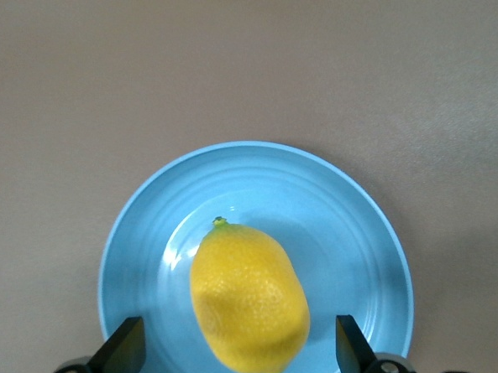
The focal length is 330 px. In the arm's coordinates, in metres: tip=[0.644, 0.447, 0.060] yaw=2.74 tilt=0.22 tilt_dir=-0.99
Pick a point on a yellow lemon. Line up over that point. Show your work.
Yellow lemon: at (248, 298)
Going straight down, the gripper lands at: (241, 320)
Error right in the image ≈ 0.007 m
Error up in the image ≈ 0.015 m
Image right, in the arm's axes = (cos(yaw), sin(yaw)) = (cos(2.74), sin(2.74)) = (-0.920, 0.391)
Image up, in the arm's axes = (-sin(yaw), cos(yaw)) = (-0.391, -0.920)
Move = error right * image right + error up * image up = 0.007 * (-0.920, 0.391) + 0.015 * (-0.391, -0.920) = (-0.012, -0.011) m
New position = tip + move = (0.644, 0.447) + (-0.012, -0.011) = (0.632, 0.436) m
Distance to move = sqrt((-0.012)^2 + (-0.011)^2) = 0.016 m
Already lined up (within 0.02 m)? 0.016 < 0.02, so yes
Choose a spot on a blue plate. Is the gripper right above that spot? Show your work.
Blue plate: at (361, 243)
Going straight down, the gripper lands at: (241, 320)
Error right in the image ≈ 0.064 m
Error up in the image ≈ 0.035 m
Image right, in the arm's axes = (cos(yaw), sin(yaw)) = (cos(2.74), sin(2.74)) = (-0.920, 0.391)
Image up, in the arm's axes = (-sin(yaw), cos(yaw)) = (-0.391, -0.920)
Move = error right * image right + error up * image up = 0.064 * (-0.920, 0.391) + 0.035 * (-0.391, -0.920) = (-0.073, -0.007) m
New position = tip + move = (0.644, 0.447) + (-0.073, -0.007) = (0.571, 0.440) m
Distance to move = sqrt((-0.073)^2 + (-0.007)^2) = 0.073 m
Lined up (within 0.02 m)? 0.073 >= 0.02, so no
